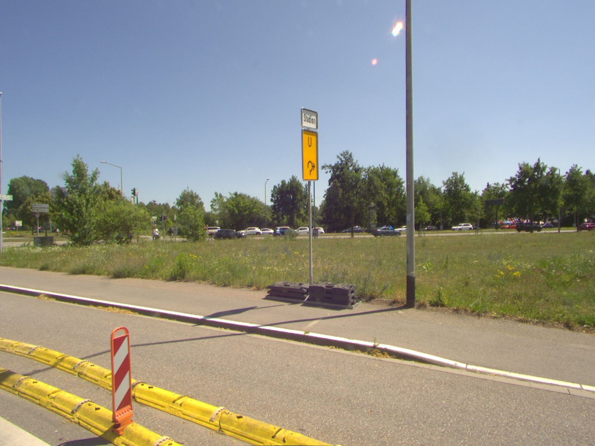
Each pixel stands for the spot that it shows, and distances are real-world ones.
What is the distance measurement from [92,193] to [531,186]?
188 ft

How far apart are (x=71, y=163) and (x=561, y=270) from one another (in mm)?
26301

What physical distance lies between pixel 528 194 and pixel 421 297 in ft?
183

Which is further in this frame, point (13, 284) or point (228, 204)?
point (228, 204)

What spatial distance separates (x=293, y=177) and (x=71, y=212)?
48654 millimetres

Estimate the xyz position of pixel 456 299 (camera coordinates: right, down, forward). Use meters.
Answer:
(2.91, 1.34, 6.74)

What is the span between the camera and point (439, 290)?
6.57 meters

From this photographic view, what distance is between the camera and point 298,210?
72.5 m

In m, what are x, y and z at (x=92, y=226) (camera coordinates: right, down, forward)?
(-14.08, 0.21, 24.64)

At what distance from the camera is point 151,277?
10146 millimetres

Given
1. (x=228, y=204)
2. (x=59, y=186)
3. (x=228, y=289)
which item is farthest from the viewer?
(x=228, y=204)

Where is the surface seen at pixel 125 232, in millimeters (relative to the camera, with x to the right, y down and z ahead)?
(-13022, 723, 27292)

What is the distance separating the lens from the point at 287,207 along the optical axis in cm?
6880

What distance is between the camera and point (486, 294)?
6918 mm

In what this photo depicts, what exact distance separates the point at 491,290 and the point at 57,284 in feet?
34.2

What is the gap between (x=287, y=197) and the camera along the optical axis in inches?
2688

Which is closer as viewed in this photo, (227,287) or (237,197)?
(227,287)

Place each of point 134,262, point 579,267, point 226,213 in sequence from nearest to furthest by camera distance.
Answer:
point 579,267 < point 134,262 < point 226,213

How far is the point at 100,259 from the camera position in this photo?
12079 millimetres

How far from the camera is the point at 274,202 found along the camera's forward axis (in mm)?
70585

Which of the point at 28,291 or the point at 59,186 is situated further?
the point at 59,186

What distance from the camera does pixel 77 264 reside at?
11713 millimetres

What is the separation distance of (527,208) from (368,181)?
83.3 feet
